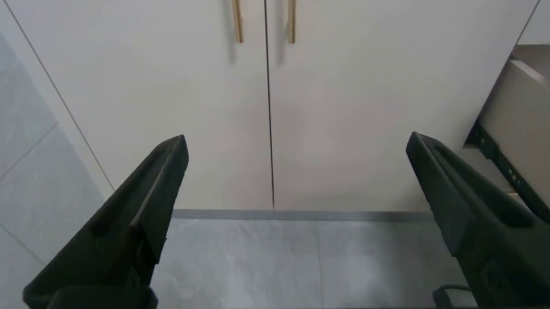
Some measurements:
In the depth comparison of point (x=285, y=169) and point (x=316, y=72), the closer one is point (x=316, y=72).
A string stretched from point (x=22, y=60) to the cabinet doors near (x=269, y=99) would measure 43.2cm.
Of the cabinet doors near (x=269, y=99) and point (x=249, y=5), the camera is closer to point (x=249, y=5).
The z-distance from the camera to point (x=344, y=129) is 59.4cm.
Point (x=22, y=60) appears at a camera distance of 51.5cm.
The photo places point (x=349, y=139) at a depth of 61.1cm.
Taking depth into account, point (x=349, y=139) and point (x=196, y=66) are 32.8cm apart.
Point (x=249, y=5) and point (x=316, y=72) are 15.2cm apart.
